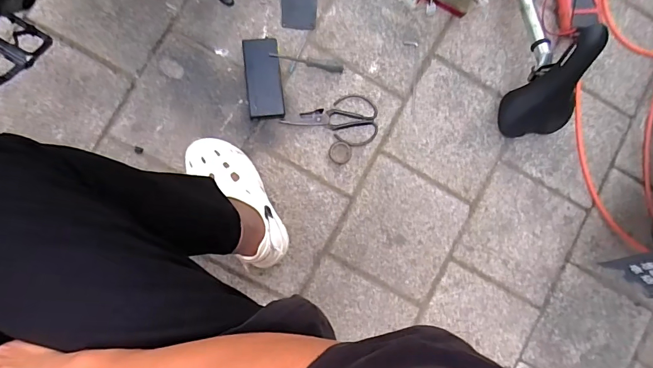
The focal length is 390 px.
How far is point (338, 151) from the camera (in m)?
0.833
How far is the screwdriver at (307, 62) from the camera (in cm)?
82.8
